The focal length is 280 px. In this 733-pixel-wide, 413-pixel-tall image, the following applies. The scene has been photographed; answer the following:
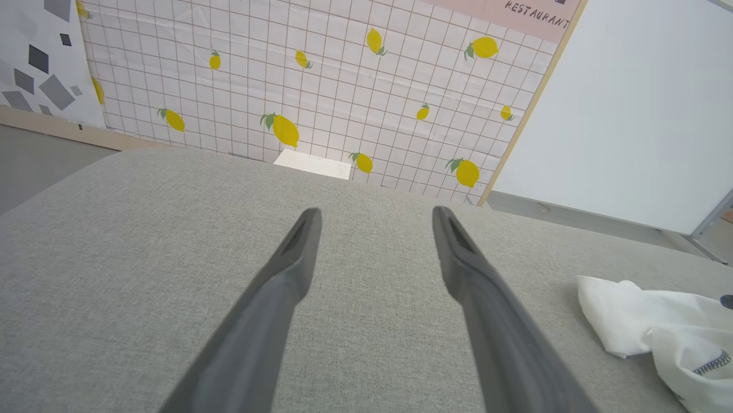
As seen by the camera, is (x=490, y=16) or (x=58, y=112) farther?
(x=58, y=112)

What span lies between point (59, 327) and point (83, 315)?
0.041 ft

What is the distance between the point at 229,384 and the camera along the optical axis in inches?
2.06

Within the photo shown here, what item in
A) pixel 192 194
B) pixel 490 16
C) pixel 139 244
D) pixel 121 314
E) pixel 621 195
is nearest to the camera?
pixel 121 314

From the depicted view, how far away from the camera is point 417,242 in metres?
0.29

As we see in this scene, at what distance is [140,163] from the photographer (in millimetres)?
325

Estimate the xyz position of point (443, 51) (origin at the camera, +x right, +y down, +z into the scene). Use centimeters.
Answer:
(20.4, -37.2, 72.0)

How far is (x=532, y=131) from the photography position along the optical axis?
1.00 m

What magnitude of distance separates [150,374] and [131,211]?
0.539ft

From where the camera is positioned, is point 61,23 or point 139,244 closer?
point 139,244

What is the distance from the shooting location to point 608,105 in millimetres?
941

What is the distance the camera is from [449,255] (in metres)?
0.09

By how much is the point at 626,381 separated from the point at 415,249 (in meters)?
0.20

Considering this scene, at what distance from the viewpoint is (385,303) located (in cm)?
22.0

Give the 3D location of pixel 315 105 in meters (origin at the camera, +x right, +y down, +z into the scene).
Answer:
(-0.141, -0.256, 0.805)

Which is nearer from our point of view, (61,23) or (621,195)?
(61,23)

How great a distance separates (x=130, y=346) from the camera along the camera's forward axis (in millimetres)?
158

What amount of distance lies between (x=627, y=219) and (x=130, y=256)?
166.8 centimetres

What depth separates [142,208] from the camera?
257mm

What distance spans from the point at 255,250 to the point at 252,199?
8.1cm

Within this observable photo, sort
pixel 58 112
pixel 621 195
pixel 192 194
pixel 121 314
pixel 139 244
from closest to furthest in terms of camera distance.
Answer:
pixel 121 314, pixel 139 244, pixel 192 194, pixel 58 112, pixel 621 195

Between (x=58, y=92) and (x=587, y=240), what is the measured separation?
1.37m

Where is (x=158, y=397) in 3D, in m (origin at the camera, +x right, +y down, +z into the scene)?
(-0.110, 0.108, 0.141)
